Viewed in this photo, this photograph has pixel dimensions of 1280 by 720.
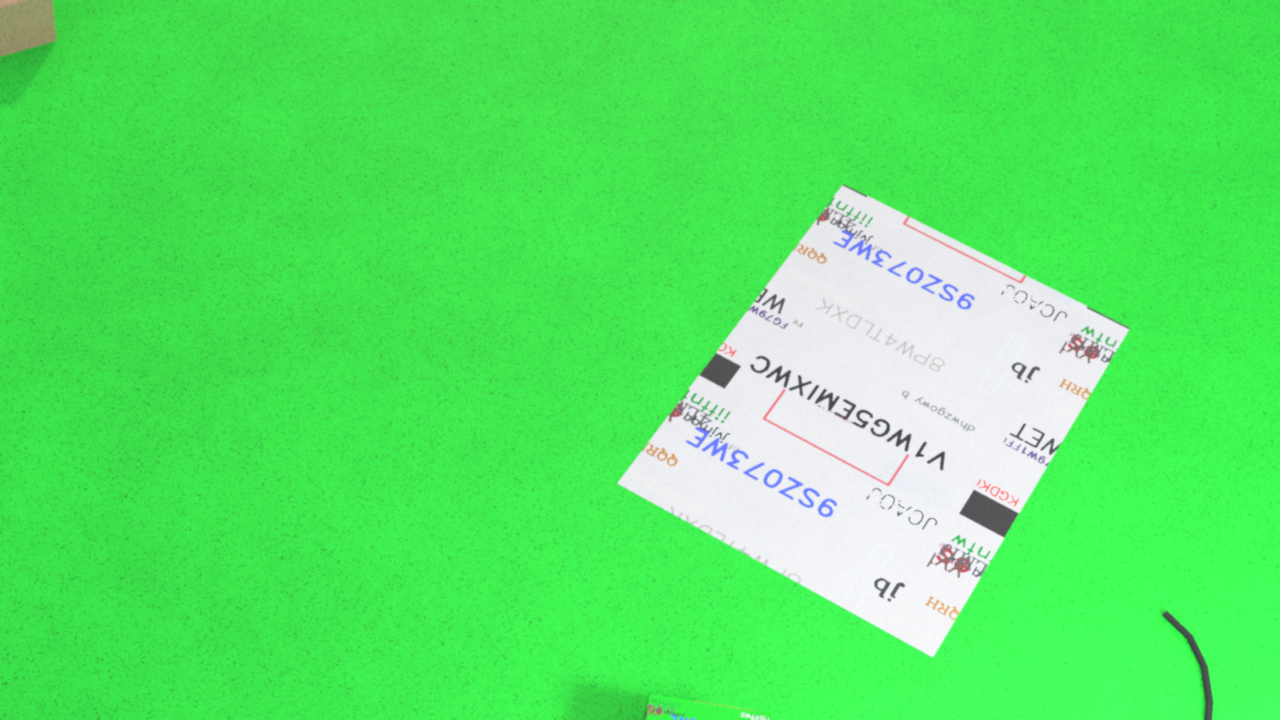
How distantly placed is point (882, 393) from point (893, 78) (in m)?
0.280

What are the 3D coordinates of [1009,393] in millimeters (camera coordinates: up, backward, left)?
(-21, -1464, -230)

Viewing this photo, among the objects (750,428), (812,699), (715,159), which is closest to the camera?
(812,699)

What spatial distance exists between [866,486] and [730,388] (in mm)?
105

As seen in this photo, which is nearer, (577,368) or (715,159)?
(577,368)

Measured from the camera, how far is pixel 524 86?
1.580 meters

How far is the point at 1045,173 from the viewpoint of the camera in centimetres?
158.8

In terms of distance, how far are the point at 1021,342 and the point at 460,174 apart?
37.7 cm

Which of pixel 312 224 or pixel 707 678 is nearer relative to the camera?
pixel 707 678

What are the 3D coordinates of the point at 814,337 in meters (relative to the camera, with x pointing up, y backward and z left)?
(0.014, -1.473, -0.110)

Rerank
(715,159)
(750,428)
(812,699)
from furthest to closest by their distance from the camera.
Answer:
(715,159) → (750,428) → (812,699)

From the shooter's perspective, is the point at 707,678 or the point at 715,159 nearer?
the point at 707,678

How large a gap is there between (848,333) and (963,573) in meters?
0.185

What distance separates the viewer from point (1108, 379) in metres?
1.481

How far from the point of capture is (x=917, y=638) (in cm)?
134.3

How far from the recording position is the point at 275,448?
137.2 centimetres

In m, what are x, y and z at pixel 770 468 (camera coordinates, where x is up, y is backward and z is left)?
(-0.065, -1.406, -0.078)

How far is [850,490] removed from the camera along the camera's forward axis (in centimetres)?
140.3

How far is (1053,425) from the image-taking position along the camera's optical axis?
1.453 metres

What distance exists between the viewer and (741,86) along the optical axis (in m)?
1.605

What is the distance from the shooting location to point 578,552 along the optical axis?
1352 mm

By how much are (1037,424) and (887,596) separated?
0.169 m

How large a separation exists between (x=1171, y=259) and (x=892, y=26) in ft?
0.870
